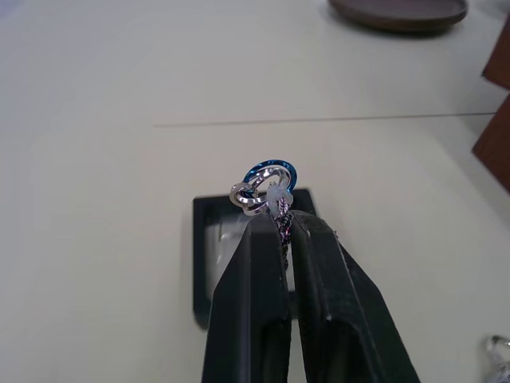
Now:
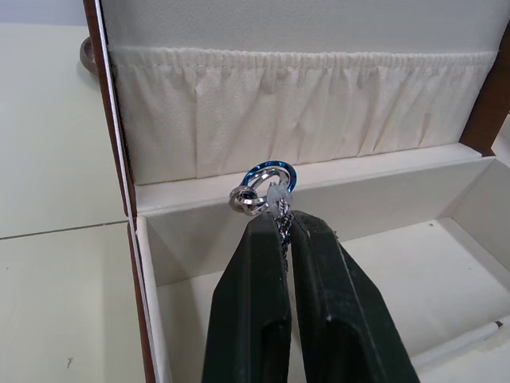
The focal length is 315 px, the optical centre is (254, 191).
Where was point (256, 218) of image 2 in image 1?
on the gripper
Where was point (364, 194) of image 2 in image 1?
out of view
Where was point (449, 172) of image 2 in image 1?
out of view
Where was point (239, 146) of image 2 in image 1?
out of view
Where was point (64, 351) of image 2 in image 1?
[430, 177]
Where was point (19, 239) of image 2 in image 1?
[354, 119]
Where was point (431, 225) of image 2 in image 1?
out of view
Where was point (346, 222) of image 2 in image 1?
out of view
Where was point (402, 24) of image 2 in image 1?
out of view
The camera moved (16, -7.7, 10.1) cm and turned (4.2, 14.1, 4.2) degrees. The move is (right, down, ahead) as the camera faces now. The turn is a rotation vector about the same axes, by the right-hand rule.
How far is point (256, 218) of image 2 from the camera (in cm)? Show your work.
Same point in image 1: it moves with the camera, so can't triangulate
Depth by eye ~ 9.1 cm
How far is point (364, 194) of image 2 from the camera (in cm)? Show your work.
Same point in image 1: out of view, so can't triangulate
Depth by eye ~ 18.2 cm
